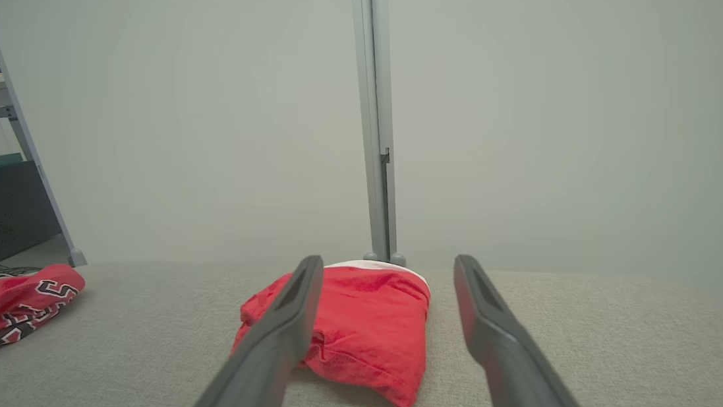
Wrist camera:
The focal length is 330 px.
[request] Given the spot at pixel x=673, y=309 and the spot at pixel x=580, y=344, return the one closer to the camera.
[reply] the spot at pixel x=580, y=344
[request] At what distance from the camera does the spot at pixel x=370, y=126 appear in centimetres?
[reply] 75.2 centimeters
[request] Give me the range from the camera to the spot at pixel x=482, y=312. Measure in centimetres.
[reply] 7.7 centimeters
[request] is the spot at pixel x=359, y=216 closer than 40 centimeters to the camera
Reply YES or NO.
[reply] NO
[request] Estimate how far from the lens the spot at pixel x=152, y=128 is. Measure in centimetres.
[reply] 87.7 centimeters
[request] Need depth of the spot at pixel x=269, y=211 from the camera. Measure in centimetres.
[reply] 87.1 centimeters
